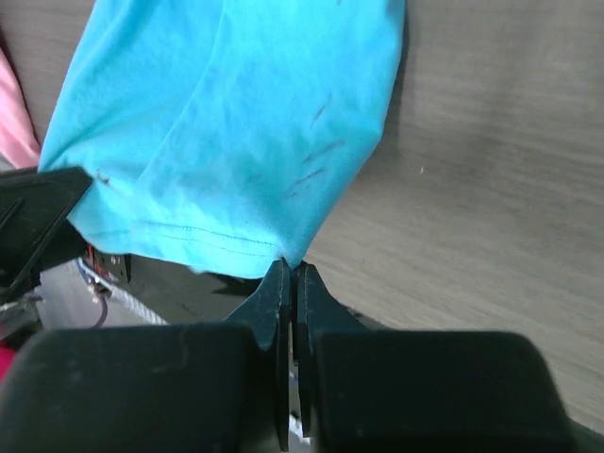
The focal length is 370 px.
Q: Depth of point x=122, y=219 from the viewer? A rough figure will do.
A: 232mm
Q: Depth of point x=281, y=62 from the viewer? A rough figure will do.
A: 211mm
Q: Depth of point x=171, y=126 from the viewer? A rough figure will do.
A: 231mm
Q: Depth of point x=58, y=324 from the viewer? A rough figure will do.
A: 698mm
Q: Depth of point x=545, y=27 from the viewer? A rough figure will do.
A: 145mm
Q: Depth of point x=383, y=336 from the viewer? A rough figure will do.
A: 33mm
